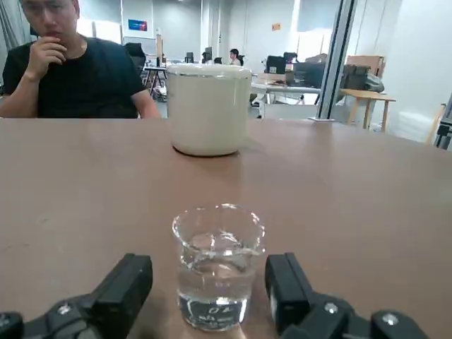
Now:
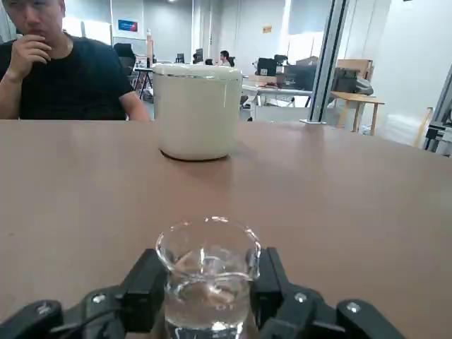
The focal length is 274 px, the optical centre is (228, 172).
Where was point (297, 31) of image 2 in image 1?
[306, 28]
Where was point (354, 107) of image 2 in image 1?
[364, 104]
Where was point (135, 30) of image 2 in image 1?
[145, 30]
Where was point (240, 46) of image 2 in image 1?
[249, 45]
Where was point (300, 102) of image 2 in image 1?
[309, 99]
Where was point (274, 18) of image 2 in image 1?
[283, 16]
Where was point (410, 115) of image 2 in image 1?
[423, 112]
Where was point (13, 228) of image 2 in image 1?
[42, 216]
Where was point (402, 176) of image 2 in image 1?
[410, 172]
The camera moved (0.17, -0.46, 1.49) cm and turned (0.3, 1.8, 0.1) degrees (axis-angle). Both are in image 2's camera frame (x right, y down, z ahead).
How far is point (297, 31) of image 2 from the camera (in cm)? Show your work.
Match in image 1: (306, 28)
Lens distortion: small
Without the rotation = (306, 28) rotated by (-0.3, -1.8, -0.1) degrees = (296, 31)
Disparity in x = 296 − 297 = -1 px, too small to triangulate
Depth ≈ 523.8 cm
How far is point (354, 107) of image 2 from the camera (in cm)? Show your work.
Match in image 1: (364, 104)
Lens distortion: small
Without the rotation = (364, 104) rotated by (-0.3, -1.8, -0.1) degrees = (353, 106)
Disparity in x = 353 − 354 = -1 px, too small to triangulate
Depth ≈ 298.7 cm
